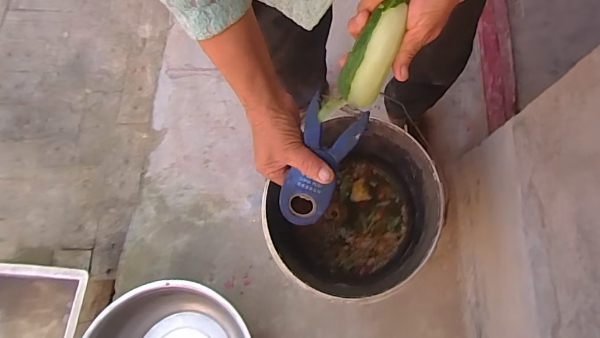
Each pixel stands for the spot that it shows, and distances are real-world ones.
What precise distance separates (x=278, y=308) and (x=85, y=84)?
0.906 metres

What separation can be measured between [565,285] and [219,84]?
930mm

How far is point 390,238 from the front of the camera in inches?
36.53

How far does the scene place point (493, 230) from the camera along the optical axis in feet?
2.404

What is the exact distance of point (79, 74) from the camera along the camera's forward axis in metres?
1.306

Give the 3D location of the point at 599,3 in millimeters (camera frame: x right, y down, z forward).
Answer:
(803, -443, 968)

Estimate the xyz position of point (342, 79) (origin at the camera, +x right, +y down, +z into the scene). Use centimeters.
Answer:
(4.4, -9.2, 39.8)

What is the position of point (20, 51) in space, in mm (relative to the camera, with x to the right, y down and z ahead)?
(-908, -393, 1382)

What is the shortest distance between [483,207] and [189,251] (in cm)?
70.0

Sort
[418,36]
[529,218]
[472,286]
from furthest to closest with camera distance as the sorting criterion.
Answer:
[472,286], [529,218], [418,36]

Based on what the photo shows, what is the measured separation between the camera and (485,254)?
781 millimetres

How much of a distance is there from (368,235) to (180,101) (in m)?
0.674

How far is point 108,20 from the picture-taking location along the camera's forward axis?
4.405 ft

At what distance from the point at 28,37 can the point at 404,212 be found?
1.337 m

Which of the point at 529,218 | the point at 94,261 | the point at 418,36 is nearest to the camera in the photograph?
the point at 418,36

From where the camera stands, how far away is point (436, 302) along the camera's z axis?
3.017 ft

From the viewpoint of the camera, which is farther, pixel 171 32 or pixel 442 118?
pixel 171 32

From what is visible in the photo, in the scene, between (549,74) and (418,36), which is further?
(549,74)

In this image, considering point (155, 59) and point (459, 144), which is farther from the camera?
point (155, 59)

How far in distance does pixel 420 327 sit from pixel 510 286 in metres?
0.307

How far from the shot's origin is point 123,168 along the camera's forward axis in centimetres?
123.6

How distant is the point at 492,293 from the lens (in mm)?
744

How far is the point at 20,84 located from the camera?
1.371m
